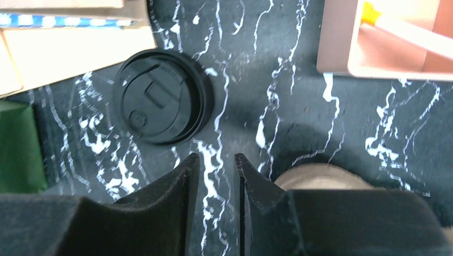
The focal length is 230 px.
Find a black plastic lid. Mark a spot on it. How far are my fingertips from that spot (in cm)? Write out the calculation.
Where the fingertips would meet: pixel (214, 157), depth ≈ 14.9 cm
Black plastic lid: pixel (162, 87), depth ≈ 19.0 cm
Ahead = object depth - fingertip depth = 19.0 - 14.9 = 4.1 cm
Right of the fingertips ≈ -4.5 cm
Down from the fingertips ≈ -5.3 cm
Distance = √(ahead² + right² + down²) = √(4.1² + (-4.5)² + (-5.3)²) = 8.1 cm
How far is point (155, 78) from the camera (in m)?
0.19
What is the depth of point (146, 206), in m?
0.06
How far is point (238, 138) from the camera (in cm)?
22.8
